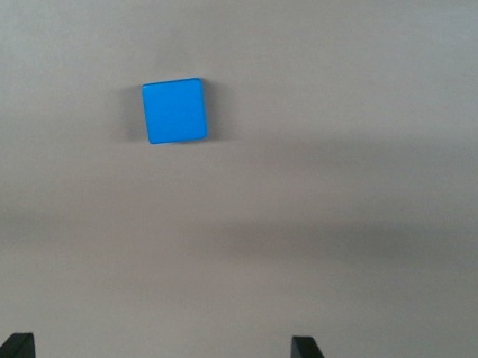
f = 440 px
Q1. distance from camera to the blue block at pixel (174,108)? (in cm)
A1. 35.7 centimetres

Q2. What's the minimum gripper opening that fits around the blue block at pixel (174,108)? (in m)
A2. 0.049 metres

